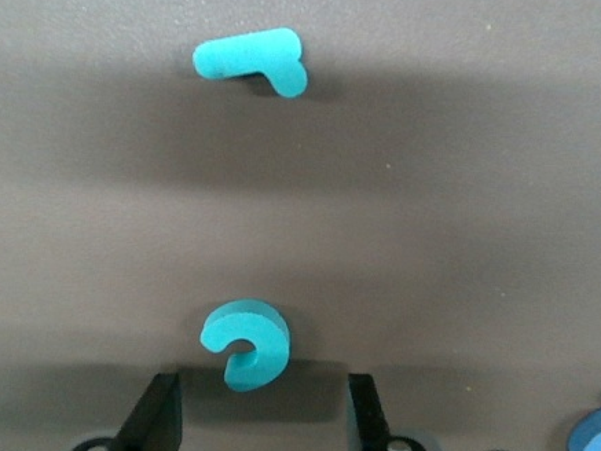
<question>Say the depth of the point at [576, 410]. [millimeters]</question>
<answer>170mm</answer>
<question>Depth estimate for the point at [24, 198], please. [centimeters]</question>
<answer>13.8cm</answer>
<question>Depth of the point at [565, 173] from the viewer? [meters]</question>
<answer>0.143m</answer>
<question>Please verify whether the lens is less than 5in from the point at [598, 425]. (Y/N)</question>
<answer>N</answer>
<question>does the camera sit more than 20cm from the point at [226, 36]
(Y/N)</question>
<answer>N</answer>
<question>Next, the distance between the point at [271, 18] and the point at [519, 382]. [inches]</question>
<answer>5.1in</answer>
